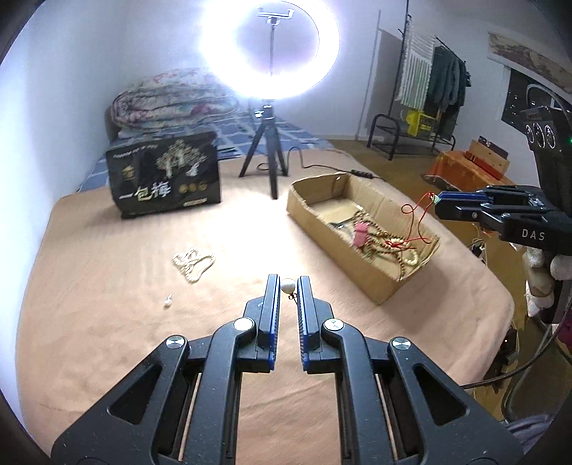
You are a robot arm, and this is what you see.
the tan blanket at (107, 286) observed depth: 24.7 centimetres
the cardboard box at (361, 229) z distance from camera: 31.9 centimetres
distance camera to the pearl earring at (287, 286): 12.8 centimetres
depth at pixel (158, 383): 4.4 centimetres
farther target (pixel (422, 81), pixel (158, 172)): pixel (422, 81)
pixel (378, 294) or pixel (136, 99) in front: pixel (378, 294)
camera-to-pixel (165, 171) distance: 36.9 centimetres
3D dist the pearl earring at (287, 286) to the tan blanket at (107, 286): 30.9 centimetres
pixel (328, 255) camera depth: 35.4 centimetres
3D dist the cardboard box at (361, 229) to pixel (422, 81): 222.0 centimetres
